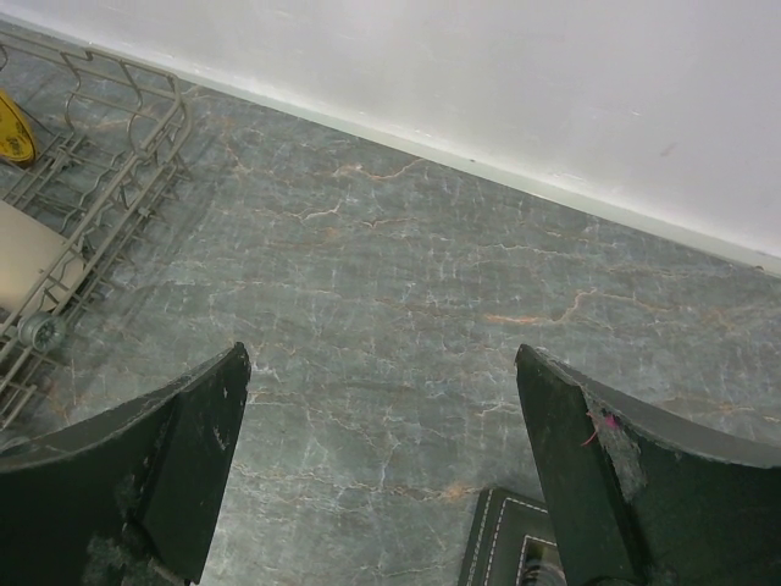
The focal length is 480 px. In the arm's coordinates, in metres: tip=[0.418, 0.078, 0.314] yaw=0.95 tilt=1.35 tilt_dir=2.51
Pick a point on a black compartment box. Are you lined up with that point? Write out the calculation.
Black compartment box: pixel (513, 543)
Where the gripper would land if lowered straight down: (375, 477)
Gap right in the picture ≈ 0.092 m
Gap up in the picture ≈ -0.052 m
Picture right, in the arm's axes = (cos(yaw), sin(yaw)) = (cos(0.95), sin(0.95)) = (0.582, 0.813)
Picture up, in the arm's axes = (-sin(yaw), cos(yaw)) = (-0.813, 0.582)
Move = gap right * picture right + gap up * picture up = 0.092 * (0.582, 0.813) + (-0.052) * (-0.813, 0.582) = (0.096, 0.045) m
Goal = tip + move = (0.418, 0.078) + (0.096, 0.045) = (0.514, 0.123) m
Length of the move = sqrt(0.096^2 + 0.045^2) = 0.106 m
Lined up (within 0.02 m)? 0.106 >= 0.02, so no
